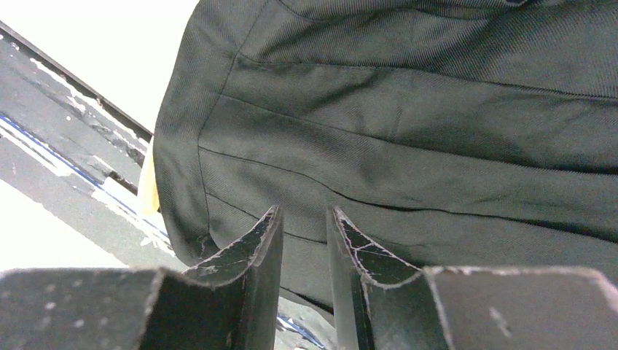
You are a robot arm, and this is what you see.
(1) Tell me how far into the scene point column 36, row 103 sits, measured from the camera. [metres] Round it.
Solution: I'd say 0.25 m.
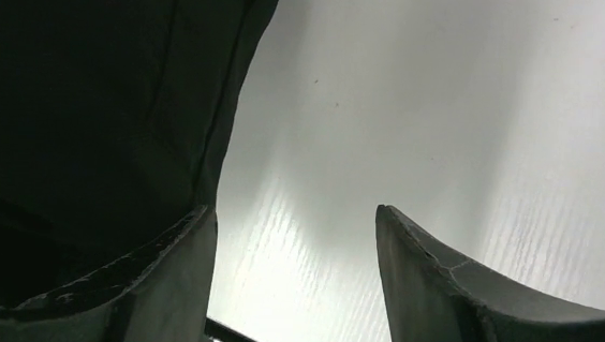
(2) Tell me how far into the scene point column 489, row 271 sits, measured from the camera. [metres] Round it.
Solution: I'd say 0.09 m.
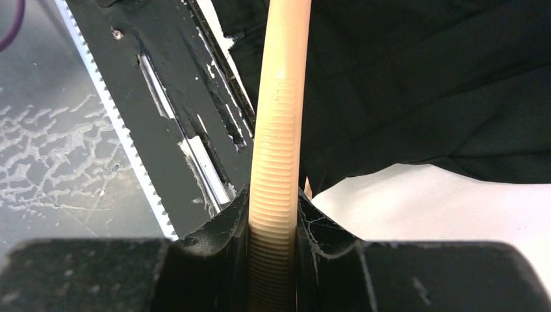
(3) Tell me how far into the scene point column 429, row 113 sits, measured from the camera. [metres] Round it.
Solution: I'd say 0.20 m.
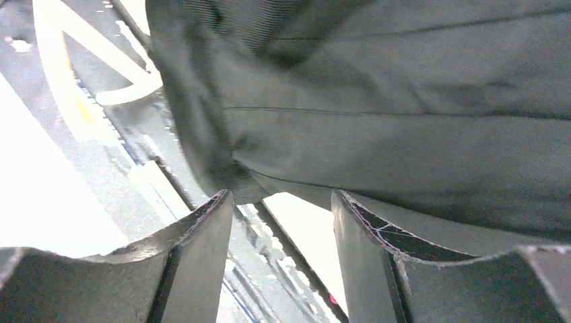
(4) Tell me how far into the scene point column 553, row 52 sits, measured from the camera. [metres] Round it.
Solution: I'd say 0.15 m.
